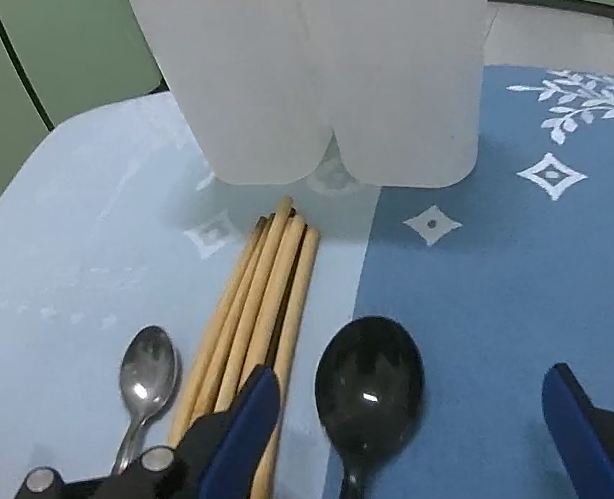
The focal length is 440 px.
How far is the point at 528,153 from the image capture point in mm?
195

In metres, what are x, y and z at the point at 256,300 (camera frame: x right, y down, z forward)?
(-0.020, 0.019, 0.171)

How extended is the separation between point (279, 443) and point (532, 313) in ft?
0.330

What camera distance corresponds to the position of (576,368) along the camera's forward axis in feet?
0.410

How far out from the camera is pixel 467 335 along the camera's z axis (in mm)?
146

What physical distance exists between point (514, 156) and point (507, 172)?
14 millimetres

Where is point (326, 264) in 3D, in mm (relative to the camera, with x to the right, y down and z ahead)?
(8, 6, 183)

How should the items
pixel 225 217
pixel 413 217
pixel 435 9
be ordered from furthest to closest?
1. pixel 225 217
2. pixel 413 217
3. pixel 435 9

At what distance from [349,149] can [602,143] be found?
132 millimetres

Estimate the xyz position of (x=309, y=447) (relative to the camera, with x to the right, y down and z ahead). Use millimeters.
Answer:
(-2, 65, 136)

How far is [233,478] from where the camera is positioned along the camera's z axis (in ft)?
0.282

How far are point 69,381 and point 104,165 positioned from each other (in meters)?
0.169

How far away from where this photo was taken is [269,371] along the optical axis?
0.112 meters

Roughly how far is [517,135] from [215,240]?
16.1 cm

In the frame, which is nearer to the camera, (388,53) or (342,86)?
(388,53)

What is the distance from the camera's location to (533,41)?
1.266 m

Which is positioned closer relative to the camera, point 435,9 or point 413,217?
point 435,9

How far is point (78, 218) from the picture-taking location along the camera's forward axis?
0.865 feet

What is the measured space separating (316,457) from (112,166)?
0.809 feet

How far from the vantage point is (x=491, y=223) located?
17.4 centimetres

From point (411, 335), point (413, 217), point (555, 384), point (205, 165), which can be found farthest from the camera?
point (205, 165)

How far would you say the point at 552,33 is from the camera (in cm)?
129.3
